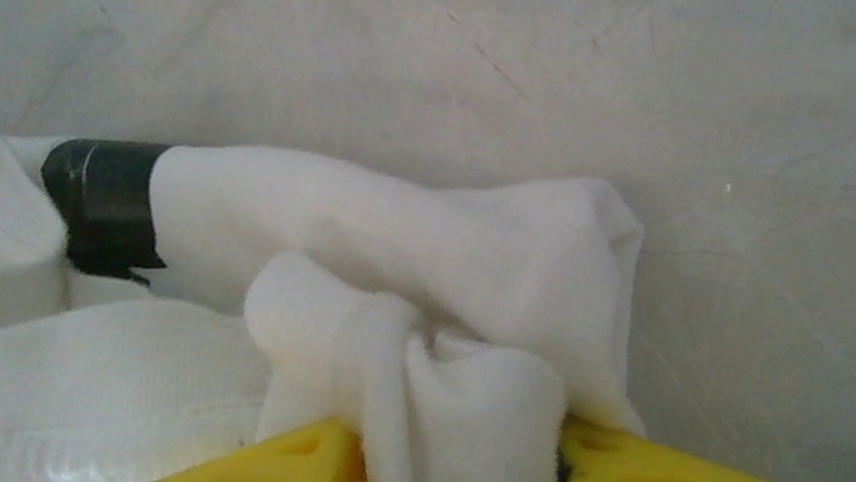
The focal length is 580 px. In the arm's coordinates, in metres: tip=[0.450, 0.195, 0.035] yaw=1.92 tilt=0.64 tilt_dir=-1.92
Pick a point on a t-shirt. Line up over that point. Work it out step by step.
T-shirt: at (462, 374)
Spot straight below the gripper: (448, 445)
Error right in the picture ≈ 0.011 m
Error up in the picture ≈ 0.017 m
Picture right, in the arm's axes = (cos(yaw), sin(yaw)) = (cos(1.92), sin(1.92)) = (-0.342, 0.940)
Picture up, in the arm's axes = (-sin(yaw), cos(yaw)) = (-0.940, -0.342)
Move = error right * picture right + error up * picture up = 0.011 * (-0.342, 0.940) + 0.017 * (-0.940, -0.342) = (-0.020, 0.005) m
Goal = tip + move = (0.450, 0.195) + (-0.020, 0.005) = (0.430, 0.200) m
Length of the move = sqrt((-0.020)^2 + 0.005^2) = 0.021 m
Already lined up (within 0.02 m)? 0.021 >= 0.02, so no
